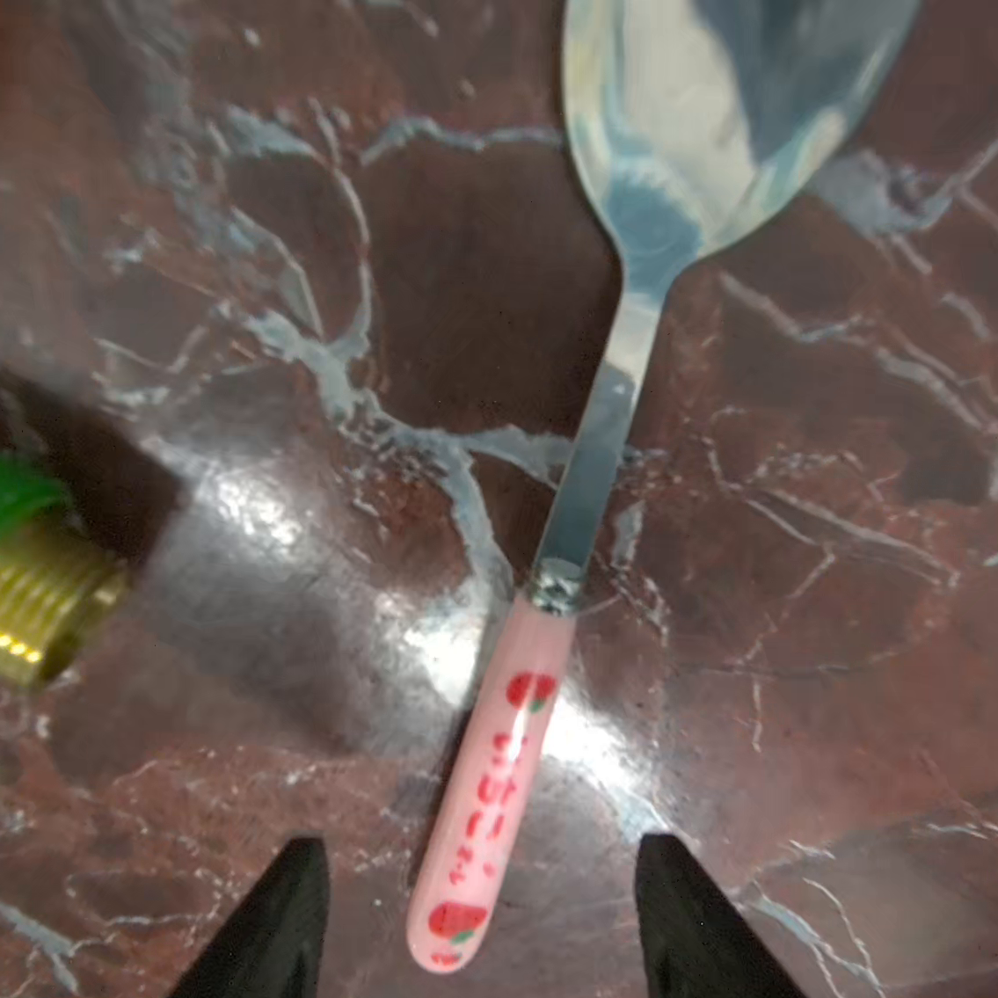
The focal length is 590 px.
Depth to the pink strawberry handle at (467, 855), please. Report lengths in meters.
around 0.103 meters

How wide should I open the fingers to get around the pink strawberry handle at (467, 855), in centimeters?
around 1.3 centimeters

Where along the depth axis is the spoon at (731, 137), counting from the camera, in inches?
around 2.4 inches

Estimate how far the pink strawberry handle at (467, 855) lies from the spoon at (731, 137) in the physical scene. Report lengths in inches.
around 4.1 inches

